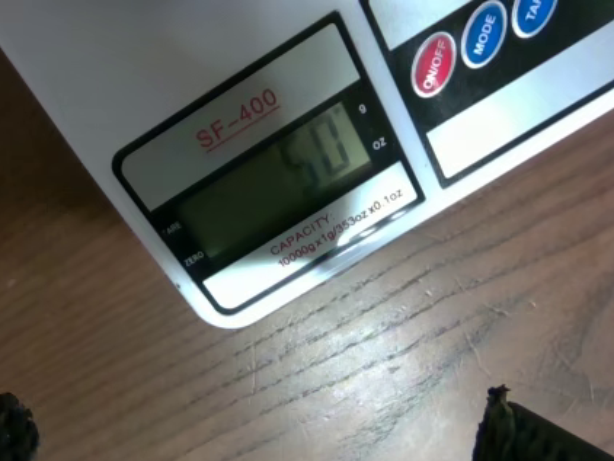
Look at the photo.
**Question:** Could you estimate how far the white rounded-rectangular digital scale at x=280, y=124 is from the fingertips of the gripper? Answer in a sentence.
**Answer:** The distance separating the white rounded-rectangular digital scale at x=280, y=124 from the fingertips is 7.5 cm.

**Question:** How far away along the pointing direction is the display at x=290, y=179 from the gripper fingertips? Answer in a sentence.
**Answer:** Projected onto the approach axis, the distance from the fingertips to the display at x=290, y=179 comes to 5.4 cm.

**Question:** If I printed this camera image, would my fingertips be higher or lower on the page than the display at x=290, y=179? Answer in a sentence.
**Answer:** In the camera image, the fingertips appear lower than the display at x=290, y=179.

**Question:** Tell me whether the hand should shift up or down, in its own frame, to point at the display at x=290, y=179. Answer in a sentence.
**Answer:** For pointing at the display at x=290, y=179, the required vertical shift in the gripper's frame is up.

